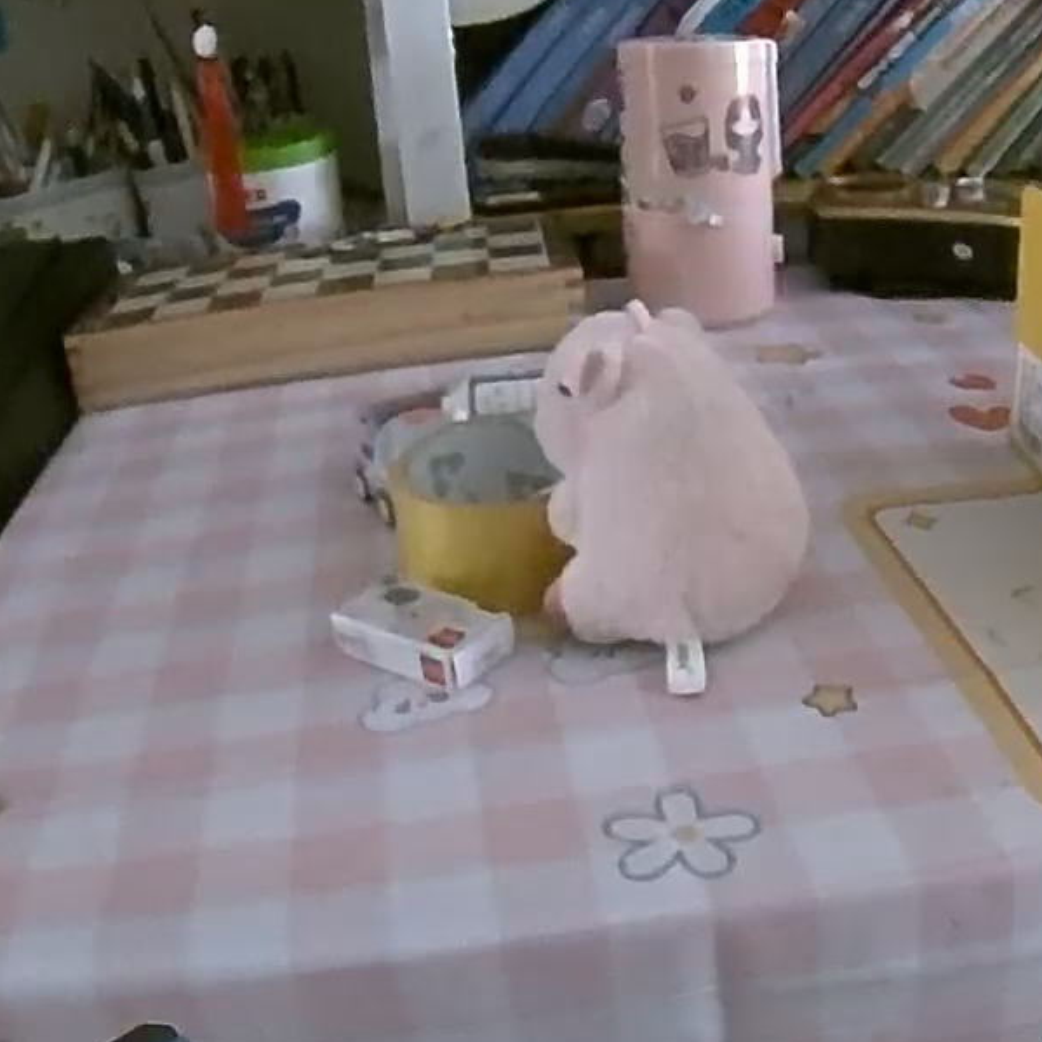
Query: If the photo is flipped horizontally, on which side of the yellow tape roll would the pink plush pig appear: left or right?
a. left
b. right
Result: a. left
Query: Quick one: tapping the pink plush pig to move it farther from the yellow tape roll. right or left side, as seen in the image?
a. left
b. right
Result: a. left
